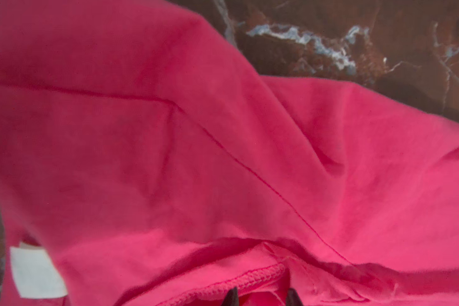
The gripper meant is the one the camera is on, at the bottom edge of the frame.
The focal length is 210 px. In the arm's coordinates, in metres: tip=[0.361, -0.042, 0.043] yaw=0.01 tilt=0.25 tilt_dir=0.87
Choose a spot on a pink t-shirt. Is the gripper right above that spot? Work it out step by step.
Pink t-shirt: pixel (190, 178)
Where the gripper would land: (252, 268)
Error right in the picture ≈ -0.029 m
Error up in the picture ≈ 0.049 m
Picture right, in the arm's axes = (cos(yaw), sin(yaw)) = (cos(0.01), sin(0.01)) = (1.000, 0.010)
Picture up, in the arm's axes = (-sin(yaw), cos(yaw)) = (-0.010, 1.000)
Move = error right × picture right + error up × picture up = -0.029 × (1.000, 0.010) + 0.049 × (-0.010, 1.000) = (-0.029, 0.049) m
Goal = tip + move = (0.361, -0.042) + (-0.029, 0.049) = (0.332, 0.007) m
Distance to move = √((-0.029)² + 0.049²) = 0.057 m
Lined up (within 0.02 m)? 0.057 ≥ 0.02, so no
